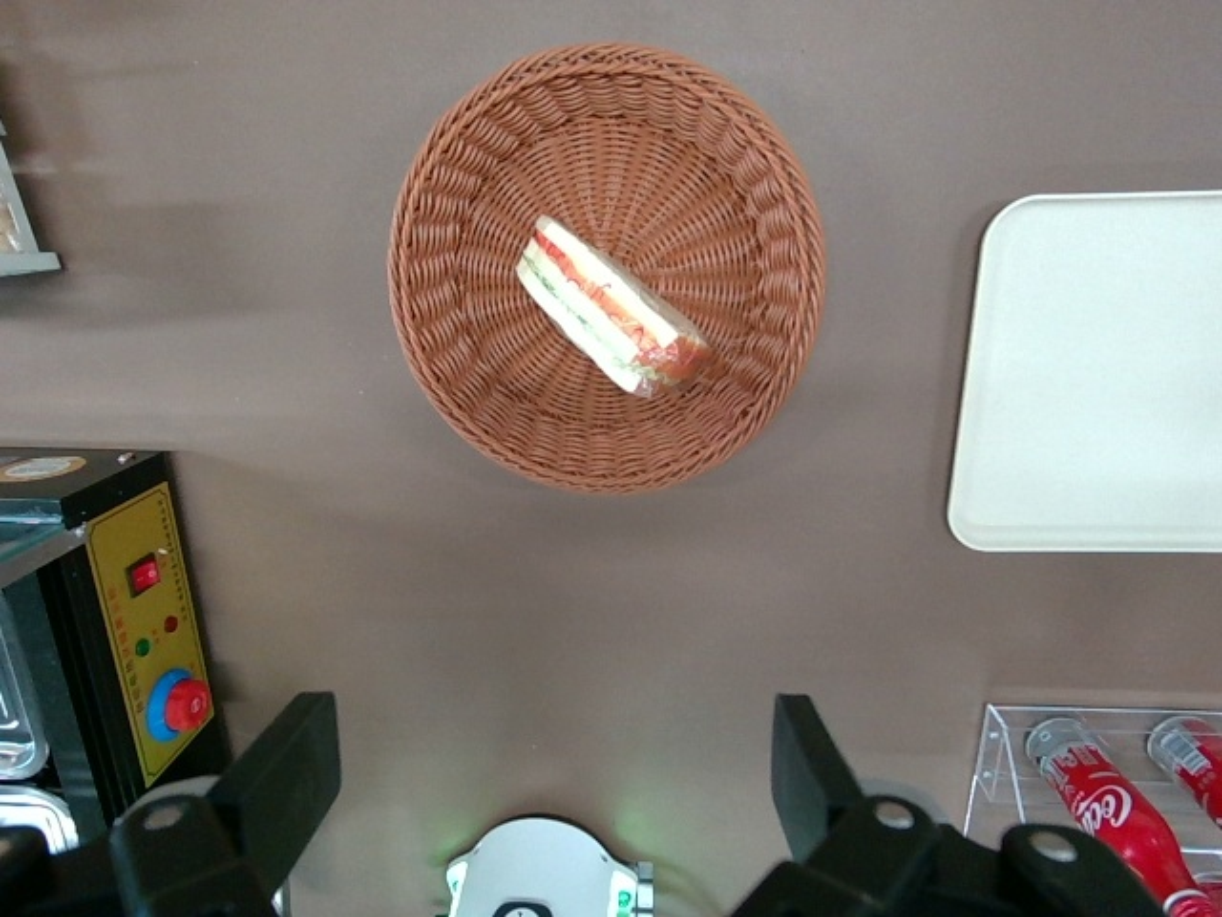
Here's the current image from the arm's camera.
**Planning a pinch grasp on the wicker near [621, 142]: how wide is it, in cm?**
My estimate is 29.0 centimeters.

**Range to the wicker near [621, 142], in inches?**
Roughly 20.1 inches.

